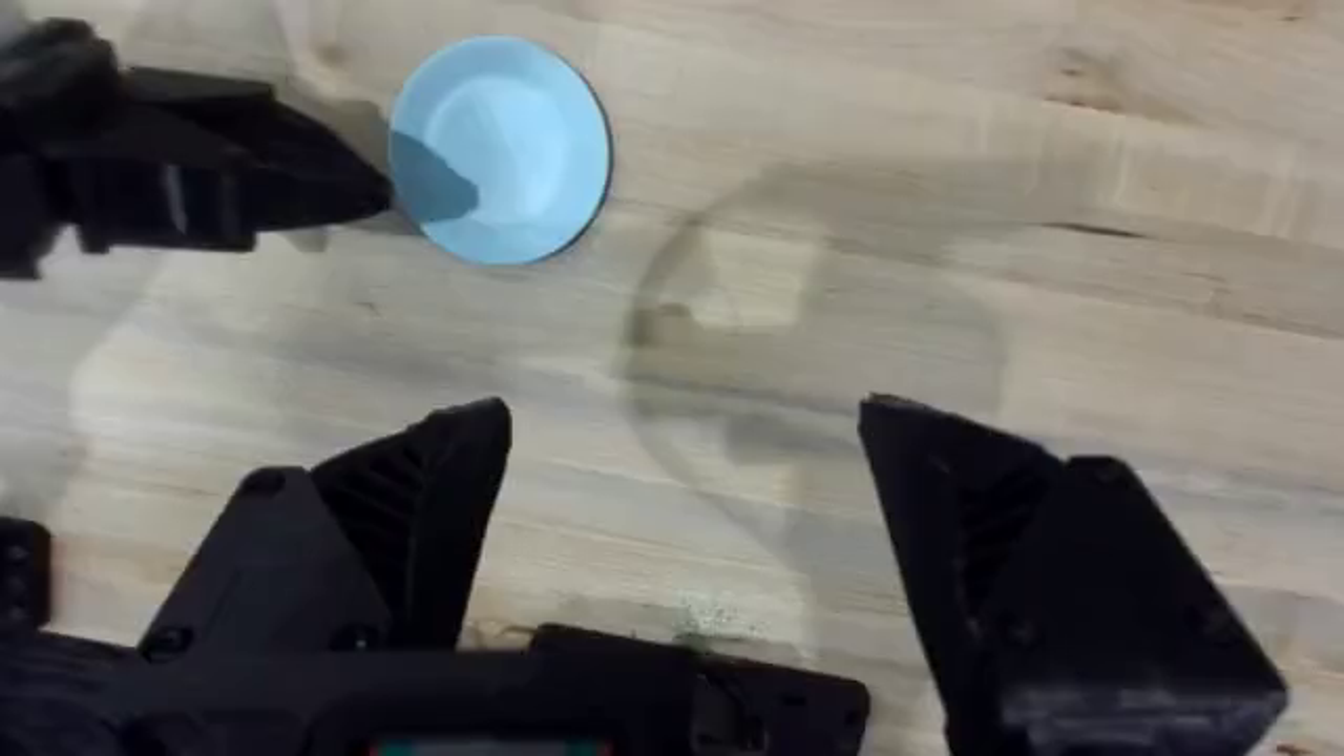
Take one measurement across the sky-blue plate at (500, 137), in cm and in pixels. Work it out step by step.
Physical size ≈ 11.6 cm
Edges: (389, 150), (610, 150)
Apparent size = 610 − 389 = 221 px
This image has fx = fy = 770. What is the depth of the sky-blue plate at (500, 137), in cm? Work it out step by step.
Depth = focal length × physical size / apparent size = 770 × 11.6 / 221 = 40.4 cm
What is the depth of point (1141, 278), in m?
0.399
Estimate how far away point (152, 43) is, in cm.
40.3
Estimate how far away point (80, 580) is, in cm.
46.4
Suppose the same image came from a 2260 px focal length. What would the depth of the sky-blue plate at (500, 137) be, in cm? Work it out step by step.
Depth = focal length × physical size / apparent size = 2260 × 11.6 / 221 = 118.6 cm
